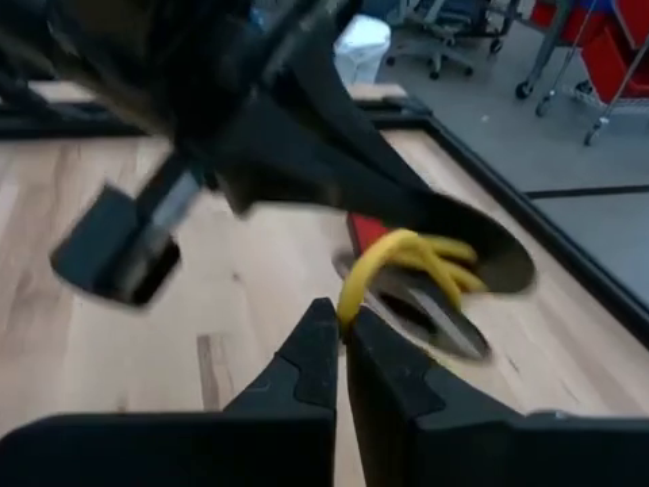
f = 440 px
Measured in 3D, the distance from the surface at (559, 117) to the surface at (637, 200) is 1.0m.
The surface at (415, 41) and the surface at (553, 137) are 1.4m apart.
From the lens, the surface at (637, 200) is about 2.3m away.
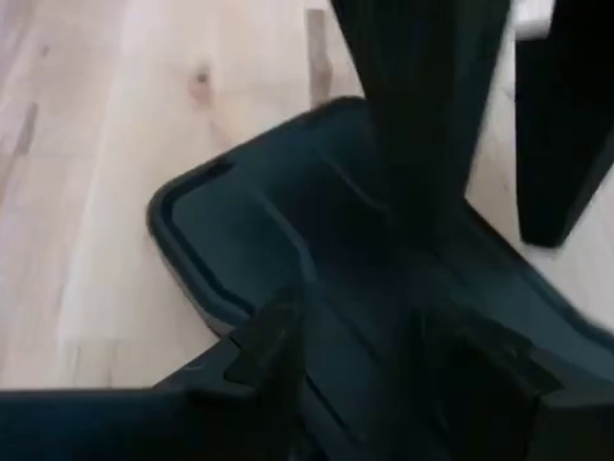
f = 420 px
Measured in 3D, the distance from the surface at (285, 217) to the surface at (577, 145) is 0.1m.
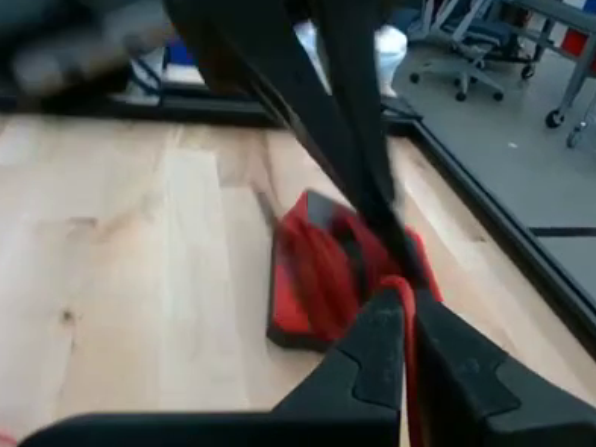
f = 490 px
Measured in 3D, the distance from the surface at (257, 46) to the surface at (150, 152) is 0.3m.
